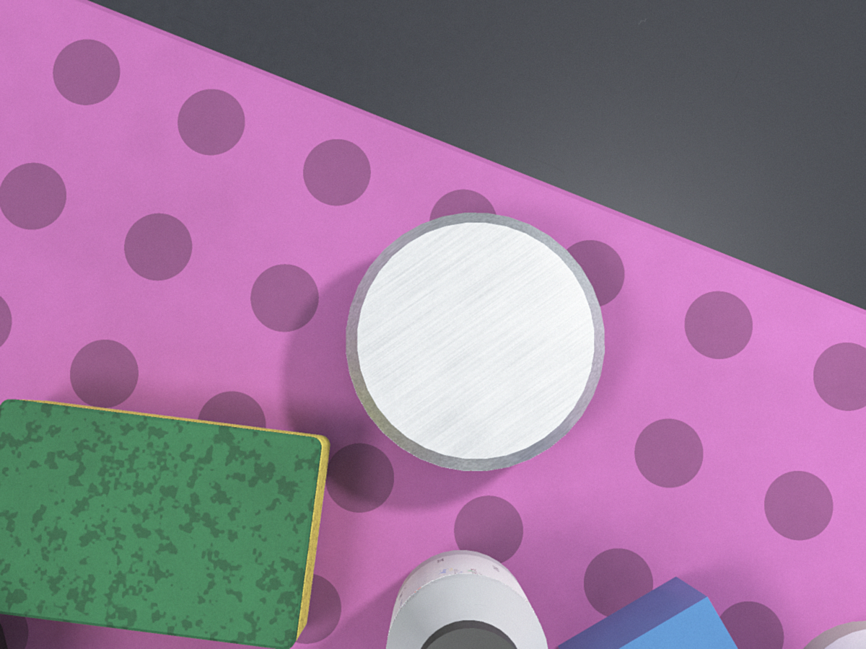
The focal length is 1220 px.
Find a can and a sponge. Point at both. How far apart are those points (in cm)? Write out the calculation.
Can: at (475, 342), depth: about 39.7 cm
Sponge: at (158, 522), depth: about 38.8 cm
Gap in the image plane: about 11.6 cm
Depth gap = 39.7 - 38.8 = 0.9 cm
Total distance = sqrt(gap in the image plane^2 + depth gap^2) = sqrt(11.6^2 + 0.9^2) = 11.6 cm
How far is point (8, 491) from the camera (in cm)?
38.9
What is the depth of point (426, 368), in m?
0.40
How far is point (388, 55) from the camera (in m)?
1.25
